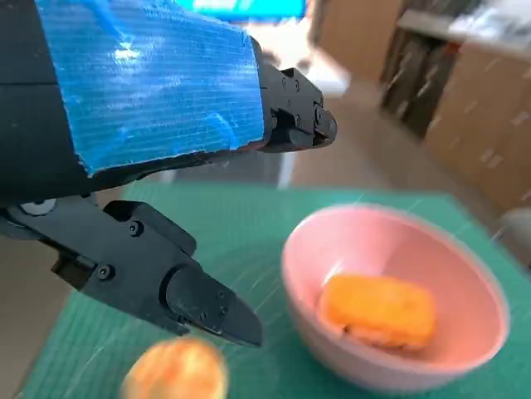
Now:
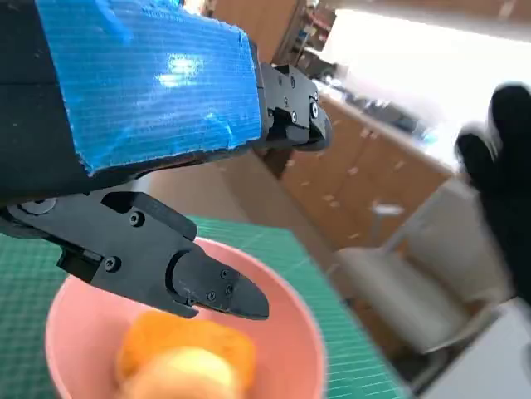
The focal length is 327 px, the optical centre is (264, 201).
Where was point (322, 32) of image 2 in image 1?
out of view
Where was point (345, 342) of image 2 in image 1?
[528, 307]
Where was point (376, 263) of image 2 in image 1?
out of view
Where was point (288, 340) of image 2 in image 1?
[466, 297]
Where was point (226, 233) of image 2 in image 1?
[383, 204]
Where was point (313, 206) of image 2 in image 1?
[466, 167]
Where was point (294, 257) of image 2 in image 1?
[457, 223]
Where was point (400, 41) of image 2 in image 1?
out of view
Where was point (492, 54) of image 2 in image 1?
out of view
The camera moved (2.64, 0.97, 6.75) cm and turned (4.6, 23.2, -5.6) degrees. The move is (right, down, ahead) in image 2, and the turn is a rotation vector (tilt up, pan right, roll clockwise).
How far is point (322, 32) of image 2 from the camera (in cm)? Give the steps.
Match in image 1: out of view, so can't triangulate
Depth: about 284.7 cm
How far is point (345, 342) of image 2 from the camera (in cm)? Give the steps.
Match in image 1: (528, 307)
Lens distortion: small
Corrected for the turn = (528, 307) rotated by (-4.6, -23.2, 5.6) degrees = (350, 329)
Disparity in y = 329 - 342 = -13 px
Pixels from centre = 329 - 201 = 128 px
Depth = (focal length * move down - pixels from centre * move ahead) / disparity = (327 * 0.97 - 128 * 6.75) / (-13) = (317.19 - 864) / (-13) = -546.81 / (-13) = 42.1 cm
